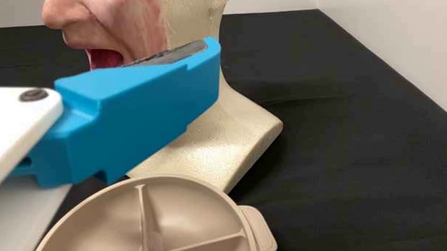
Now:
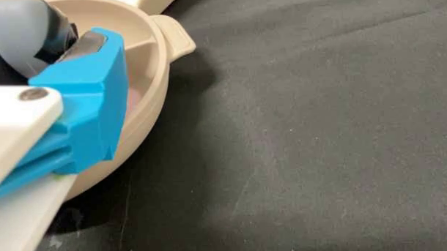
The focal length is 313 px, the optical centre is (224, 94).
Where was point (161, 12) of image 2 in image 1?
[238, 180]
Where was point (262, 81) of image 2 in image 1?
out of view
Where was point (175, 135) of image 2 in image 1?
out of view
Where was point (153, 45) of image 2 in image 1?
[242, 238]
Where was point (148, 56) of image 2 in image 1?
[237, 246]
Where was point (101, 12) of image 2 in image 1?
[201, 192]
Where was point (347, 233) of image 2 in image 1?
out of view
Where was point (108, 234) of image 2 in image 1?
out of view
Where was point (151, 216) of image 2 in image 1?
out of view
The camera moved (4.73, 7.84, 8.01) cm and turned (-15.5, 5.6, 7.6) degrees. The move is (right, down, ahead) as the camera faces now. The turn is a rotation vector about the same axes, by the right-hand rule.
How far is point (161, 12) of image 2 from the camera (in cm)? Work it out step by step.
Match in image 1: (238, 180)
Lens distortion: small
Corrected for the turn = (238, 180) rotated by (15.5, -5.6, -7.6) degrees = (213, 93)
Shift in y = 93 − 12 = 81 px
Pixels from centre = 93 − 94 = -1 px
Depth = (focal length × move down − pixels from centre × move ahead) ÷ shift = (313 × 7.84 − (-1) × 8.01) ÷ 81 = (2453.92 − (-8.01)) ÷ 81 = 2461.93 ÷ 81 = 30.4 cm
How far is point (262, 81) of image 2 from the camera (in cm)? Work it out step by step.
Match in image 1: out of view, so can't triangulate
Estimated depth ≈ 23.5 cm
